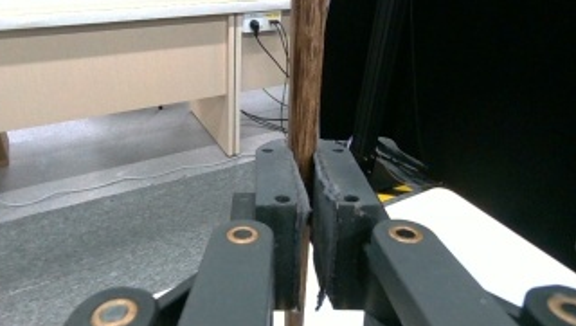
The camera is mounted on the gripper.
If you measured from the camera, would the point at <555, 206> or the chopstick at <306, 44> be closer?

It's the chopstick at <306, 44>.

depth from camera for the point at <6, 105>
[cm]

Estimated at 124.4 cm.

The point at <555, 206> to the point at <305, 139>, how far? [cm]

Just about 131.8 cm.

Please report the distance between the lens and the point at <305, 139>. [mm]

It's 99 mm away.

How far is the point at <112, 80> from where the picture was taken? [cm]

Estimated at 138.9 cm.

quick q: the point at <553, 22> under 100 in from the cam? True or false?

True

